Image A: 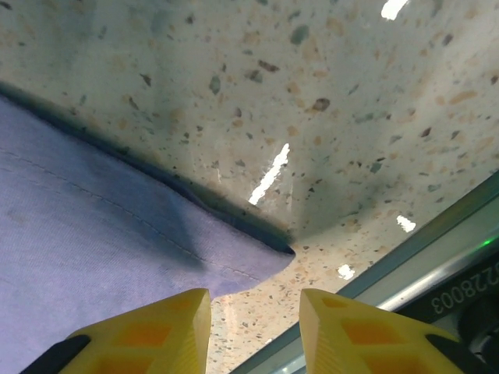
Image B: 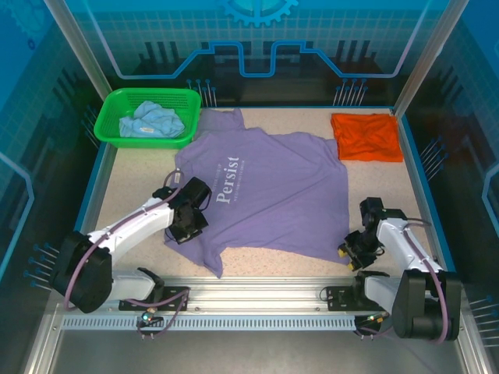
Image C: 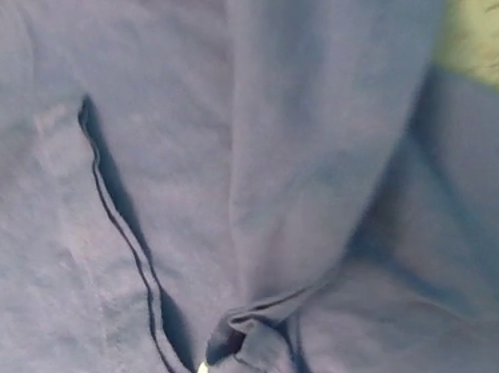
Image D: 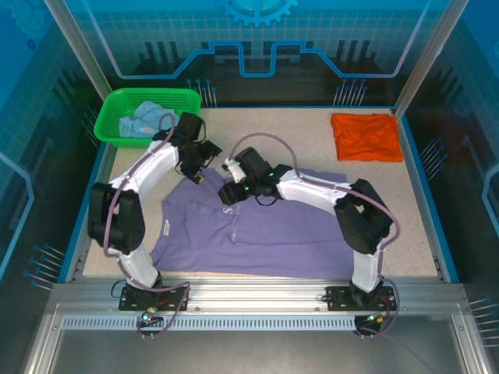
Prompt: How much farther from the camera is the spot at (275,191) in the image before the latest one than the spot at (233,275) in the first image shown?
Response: 3.1 in

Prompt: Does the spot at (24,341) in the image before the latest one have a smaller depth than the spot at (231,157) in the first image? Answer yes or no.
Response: No

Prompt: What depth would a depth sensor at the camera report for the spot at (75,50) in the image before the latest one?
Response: 9.0 in

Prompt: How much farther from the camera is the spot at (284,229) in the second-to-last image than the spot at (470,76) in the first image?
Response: 4.7 in

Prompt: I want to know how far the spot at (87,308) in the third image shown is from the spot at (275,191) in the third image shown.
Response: 3.4 in

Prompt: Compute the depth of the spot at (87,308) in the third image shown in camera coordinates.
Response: 7.8 in

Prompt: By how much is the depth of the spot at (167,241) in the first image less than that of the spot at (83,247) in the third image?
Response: 4.3 in

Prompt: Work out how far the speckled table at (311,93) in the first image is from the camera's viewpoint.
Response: 2.6 in

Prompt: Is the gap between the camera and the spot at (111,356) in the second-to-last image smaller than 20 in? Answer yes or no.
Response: Yes

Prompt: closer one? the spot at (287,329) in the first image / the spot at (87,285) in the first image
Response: The spot at (87,285) in the first image

